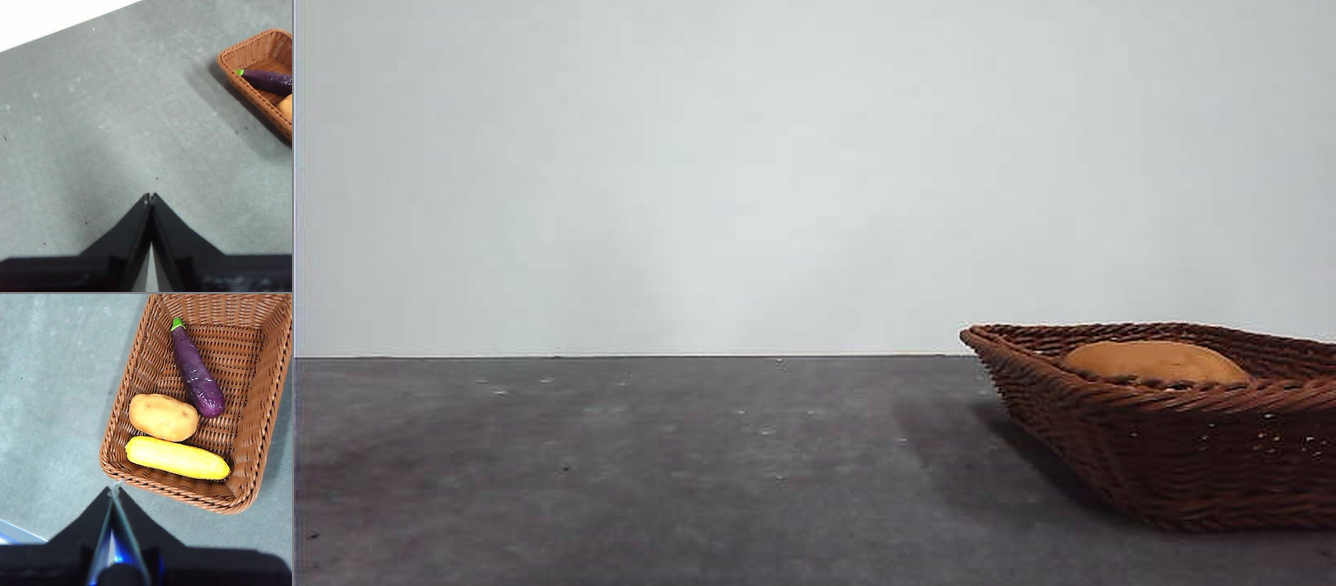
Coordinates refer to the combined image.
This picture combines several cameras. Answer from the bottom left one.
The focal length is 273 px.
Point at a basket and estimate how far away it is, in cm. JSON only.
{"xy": [258, 446], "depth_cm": 29.6}
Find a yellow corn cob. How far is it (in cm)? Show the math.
Pixel: (178, 459)
Endpoints: (126, 446), (230, 472)
Apparent size = √((230 − 126)² + (472 − 446)²) = 107 px
Real size ≈ 13.3 cm
Depth = focal length × real size ÷ apparent size = 273 × 13.3 ÷ 107 = 33.9 cm
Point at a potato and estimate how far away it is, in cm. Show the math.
Pixel: (164, 417)
Endpoints: (129, 407), (196, 426)
Apparent size = √((196 − 129)² + (426 − 407)²) = 70 px
Real size ≈ 9.0 cm
Depth = focal length × real size ÷ apparent size = 273 × 9.0 ÷ 70 = 35.1 cm
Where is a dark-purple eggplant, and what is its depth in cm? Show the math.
Pixel: (197, 369)
Endpoints: (181, 375), (203, 363)
Apparent size = √((203 − 181)² + (375 − 363)²) = 25 px
Real size ≈ 3.2 cm
Depth = focal length × real size ÷ apparent size = 273 × 3.2 ÷ 25 = 34.9 cm
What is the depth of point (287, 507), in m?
0.336
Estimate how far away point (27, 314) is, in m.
0.556
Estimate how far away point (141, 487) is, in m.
0.335
